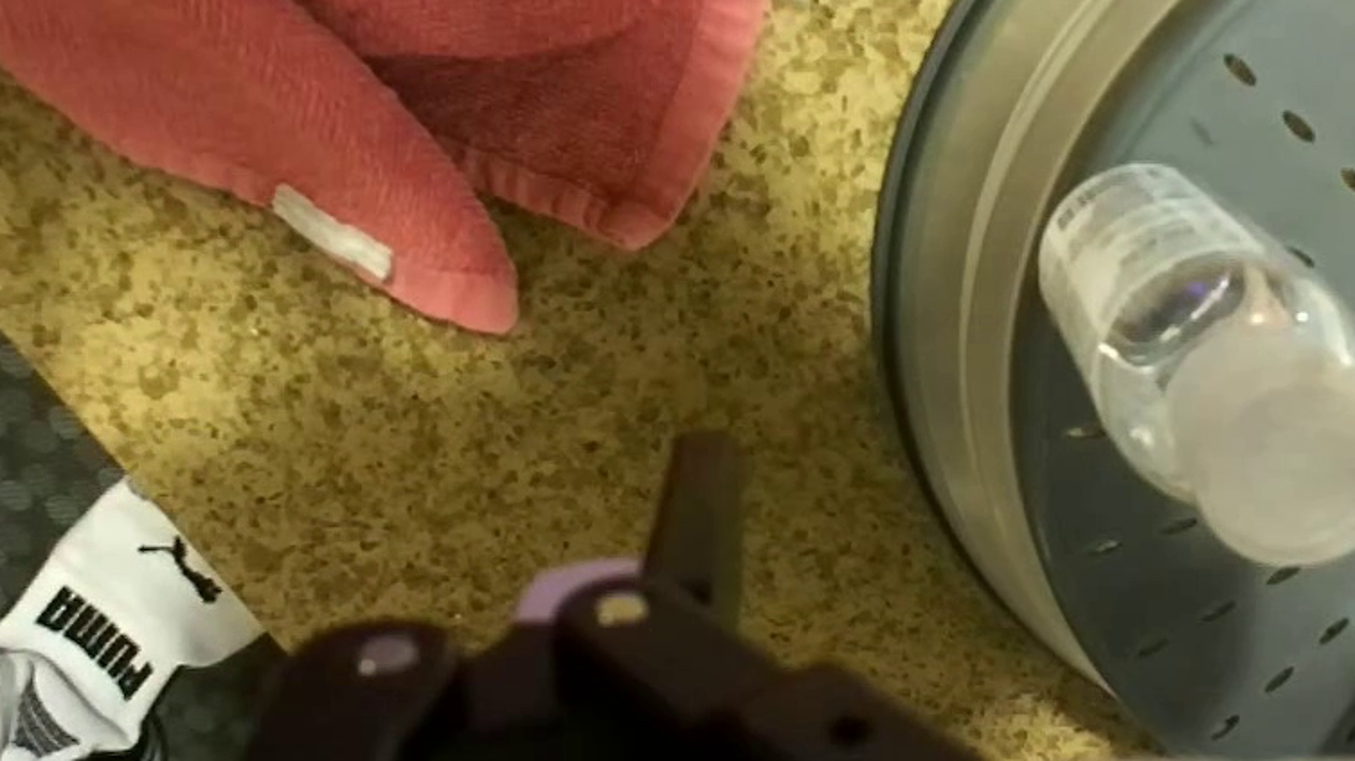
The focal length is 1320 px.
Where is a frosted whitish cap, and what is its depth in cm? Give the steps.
Location: (1294, 459)
Edge pixels: (1232, 548), (1329, 354)
Size in the image = √((1329 − 1232)² + (548 − 354)²) = 217 px
Actual size ≈ 2.4 cm
Distance from the camera = focal length × actual size ÷ size in the image = 1320 × 2.4 ÷ 217 = 14.6 cm
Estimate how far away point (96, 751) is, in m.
0.53
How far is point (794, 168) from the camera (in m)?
0.32
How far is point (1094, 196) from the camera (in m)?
0.22
